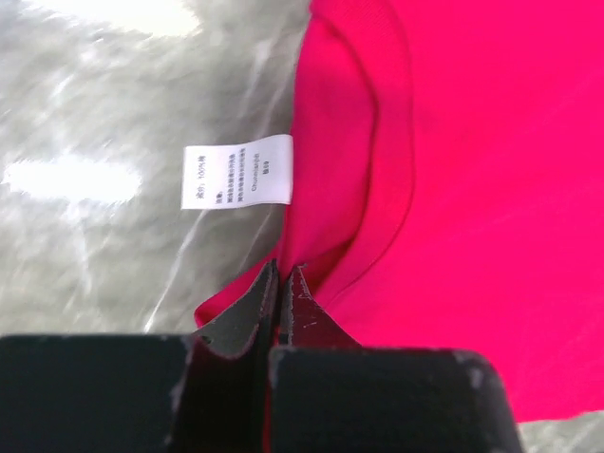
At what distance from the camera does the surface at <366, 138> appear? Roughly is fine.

Along the camera's viewing axis, the surface at <366, 138> is 7 inches out.

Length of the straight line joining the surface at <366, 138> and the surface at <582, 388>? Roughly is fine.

A straight line from the surface at <366, 138> to the surface at <582, 388> would be 11 inches long.

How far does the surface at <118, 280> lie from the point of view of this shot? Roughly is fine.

From the lens, the surface at <118, 280> is about 7 inches away.

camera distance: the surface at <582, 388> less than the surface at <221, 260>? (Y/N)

N

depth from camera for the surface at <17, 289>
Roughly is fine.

The camera depth at the surface at <17, 289> is 7 inches.

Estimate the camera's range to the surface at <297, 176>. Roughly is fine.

The distance between the camera and the surface at <297, 176> comes out to 6 inches.

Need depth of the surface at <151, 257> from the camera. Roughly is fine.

The surface at <151, 257> lies at roughly 7 inches from the camera.

